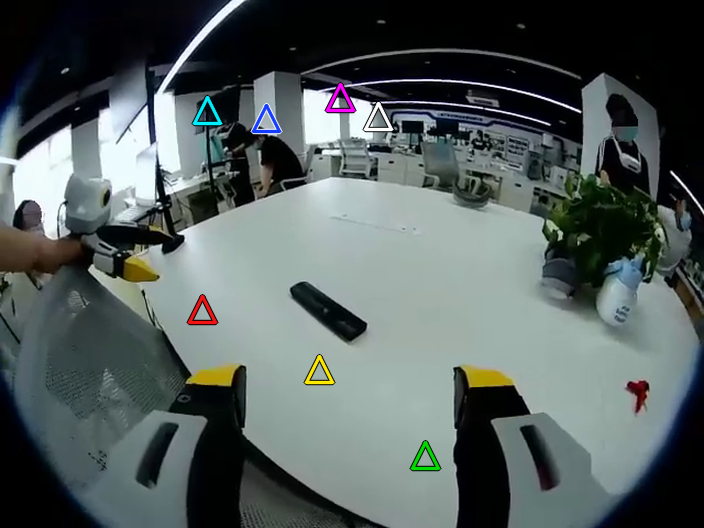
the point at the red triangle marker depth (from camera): 0.356 meters
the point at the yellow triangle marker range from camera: 0.269 meters
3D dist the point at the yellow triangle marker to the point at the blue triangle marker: 4.758 meters
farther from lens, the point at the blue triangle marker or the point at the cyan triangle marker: the point at the blue triangle marker
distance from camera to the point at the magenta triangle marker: 4.937 meters
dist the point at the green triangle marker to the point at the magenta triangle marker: 6.620 meters
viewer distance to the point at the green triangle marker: 0.166 meters
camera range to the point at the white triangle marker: 5.428 meters
